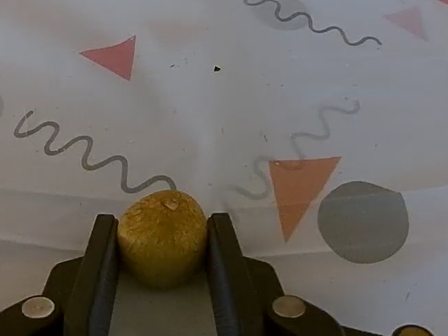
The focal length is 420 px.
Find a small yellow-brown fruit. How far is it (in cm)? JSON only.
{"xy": [163, 238], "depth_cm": 10.5}
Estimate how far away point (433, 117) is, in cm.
14.1
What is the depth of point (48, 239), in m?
0.125
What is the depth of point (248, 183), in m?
0.133
